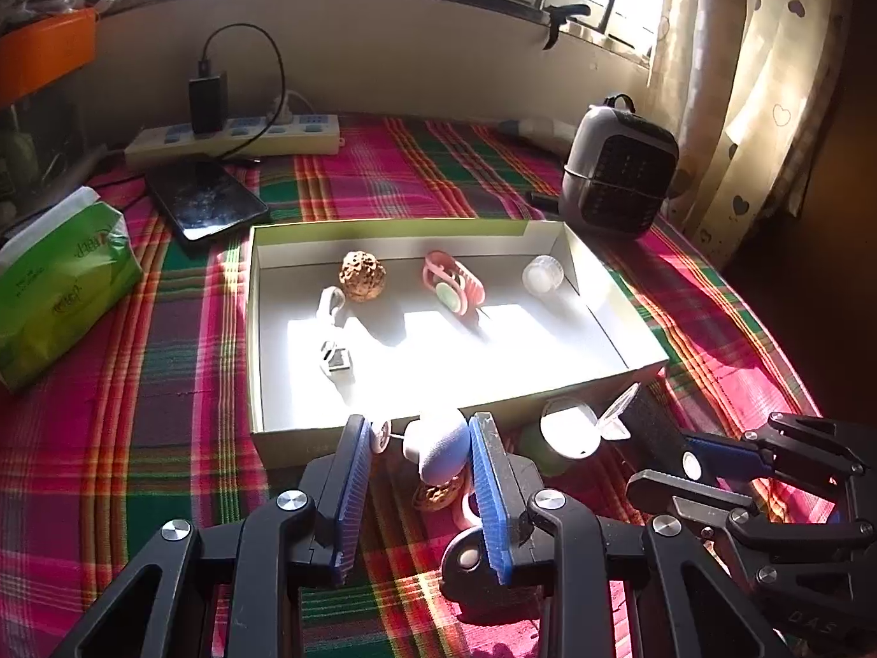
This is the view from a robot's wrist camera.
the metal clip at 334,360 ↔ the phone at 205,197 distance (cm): 20.7
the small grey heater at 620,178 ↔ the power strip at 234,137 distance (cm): 39.9
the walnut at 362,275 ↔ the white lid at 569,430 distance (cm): 14.4
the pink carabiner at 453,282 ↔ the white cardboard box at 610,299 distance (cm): 11.8
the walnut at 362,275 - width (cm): 2.9
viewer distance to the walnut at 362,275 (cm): 23.1
